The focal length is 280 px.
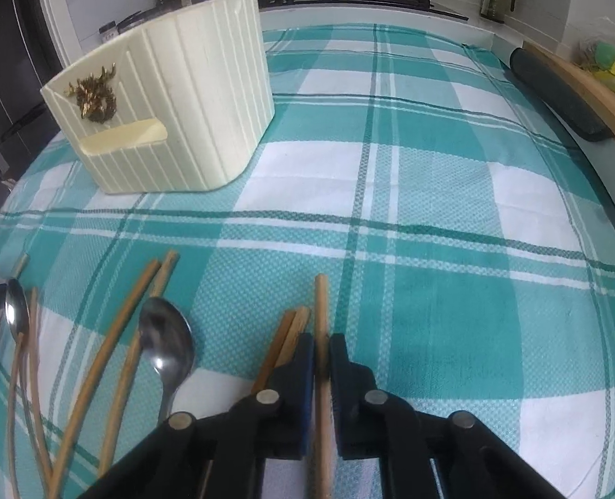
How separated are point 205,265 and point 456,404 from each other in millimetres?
151

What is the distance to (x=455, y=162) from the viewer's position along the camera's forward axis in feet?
0.62

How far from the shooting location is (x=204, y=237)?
0.554 ft

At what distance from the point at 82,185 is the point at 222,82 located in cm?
21.3

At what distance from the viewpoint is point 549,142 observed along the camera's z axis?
21.3 cm

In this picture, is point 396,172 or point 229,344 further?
point 396,172

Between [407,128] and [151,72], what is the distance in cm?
19.8

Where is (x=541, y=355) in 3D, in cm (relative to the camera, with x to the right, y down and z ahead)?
(12.5, 5.5, 10.5)

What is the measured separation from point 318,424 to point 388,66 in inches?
15.44

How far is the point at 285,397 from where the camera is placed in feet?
0.24

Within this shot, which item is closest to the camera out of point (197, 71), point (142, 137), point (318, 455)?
point (318, 455)

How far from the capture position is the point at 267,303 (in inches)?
5.53

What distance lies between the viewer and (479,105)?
24.4 cm

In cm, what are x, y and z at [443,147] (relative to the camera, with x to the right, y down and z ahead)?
(10.8, -8.4, 19.9)

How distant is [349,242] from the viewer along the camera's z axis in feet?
0.51

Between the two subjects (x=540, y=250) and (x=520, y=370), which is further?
(x=540, y=250)

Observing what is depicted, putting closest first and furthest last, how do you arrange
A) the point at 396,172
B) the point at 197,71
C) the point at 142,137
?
the point at 197,71 → the point at 142,137 → the point at 396,172

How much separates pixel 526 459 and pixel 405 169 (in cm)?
19.5

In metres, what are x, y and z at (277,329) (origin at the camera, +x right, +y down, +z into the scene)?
(-0.014, 0.038, 0.131)

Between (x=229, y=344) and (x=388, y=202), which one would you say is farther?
(x=388, y=202)

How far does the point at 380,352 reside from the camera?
0.12 meters

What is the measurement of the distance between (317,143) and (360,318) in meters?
0.14

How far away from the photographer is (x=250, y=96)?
0.18 meters
